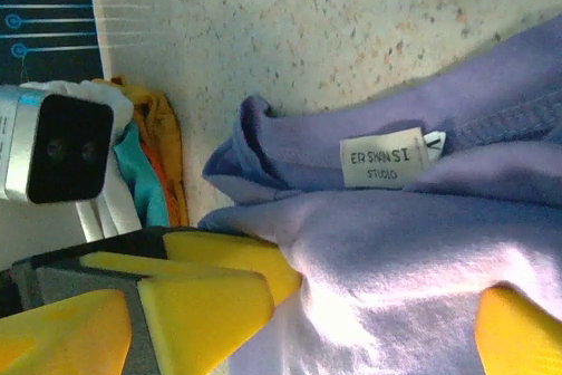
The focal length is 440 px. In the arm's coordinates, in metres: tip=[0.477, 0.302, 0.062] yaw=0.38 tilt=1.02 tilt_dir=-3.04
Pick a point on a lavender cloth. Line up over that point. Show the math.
Lavender cloth: at (533, 201)
Where the gripper would land: (399, 274)
Error right in the picture ~ 0.024 m
Error up in the picture ~ 0.024 m
Picture right, in the arm's axes = (cos(yaw), sin(yaw)) = (cos(0.38), sin(0.38)) = (0.929, 0.371)
Picture up, in the arm's axes = (-sin(yaw), cos(yaw)) = (-0.371, 0.929)
Move = error right * picture right + error up * picture up = 0.024 * (0.929, 0.371) + 0.024 * (-0.371, 0.929) = (0.013, 0.031) m
New position = tip + move = (0.477, 0.302) + (0.013, 0.031) = (0.490, 0.333) m
Length of the move = sqrt(0.013**2 + 0.031**2) = 0.034 m
Lined up before moving (within 0.02 m)? 0.034 >= 0.02, so no
